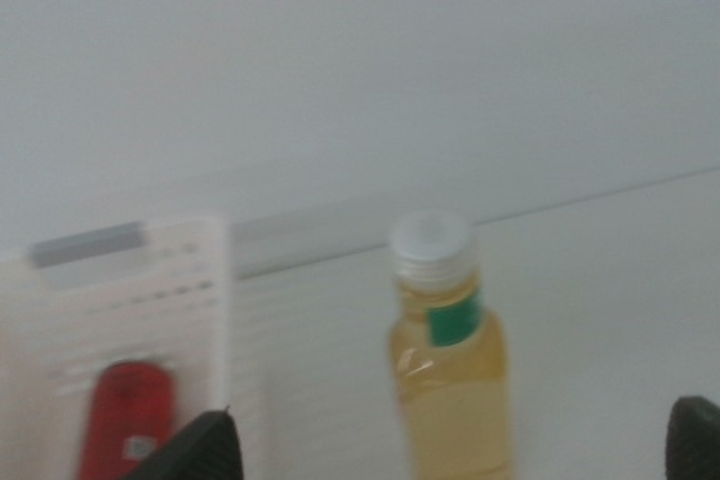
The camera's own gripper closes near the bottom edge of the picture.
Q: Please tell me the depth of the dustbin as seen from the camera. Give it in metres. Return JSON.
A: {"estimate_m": 0.481}
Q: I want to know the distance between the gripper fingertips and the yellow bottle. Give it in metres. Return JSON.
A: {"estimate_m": 0.223}
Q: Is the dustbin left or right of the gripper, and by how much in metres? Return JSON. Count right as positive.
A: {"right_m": -0.183}
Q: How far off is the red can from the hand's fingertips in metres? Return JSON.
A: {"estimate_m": 0.392}
